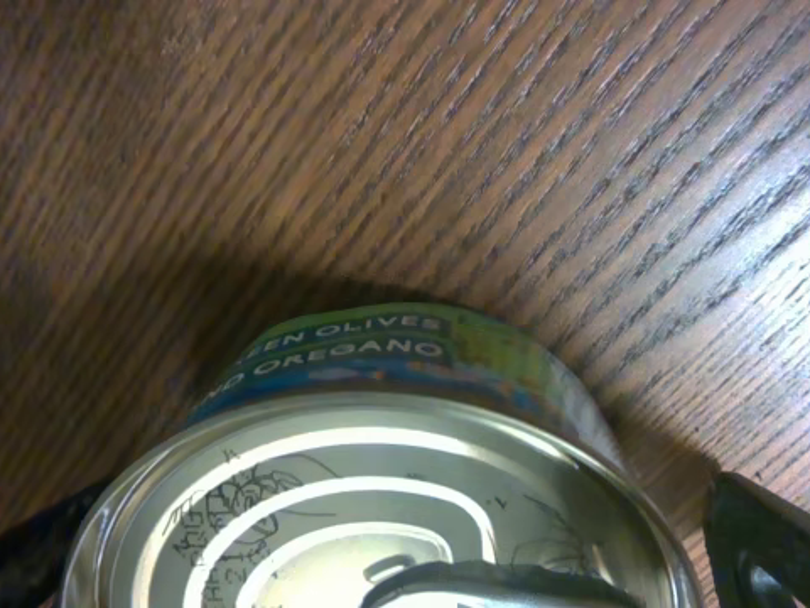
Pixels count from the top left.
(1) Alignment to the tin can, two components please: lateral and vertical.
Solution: Translate 0.1 inches to the left and 1.2 inches up.
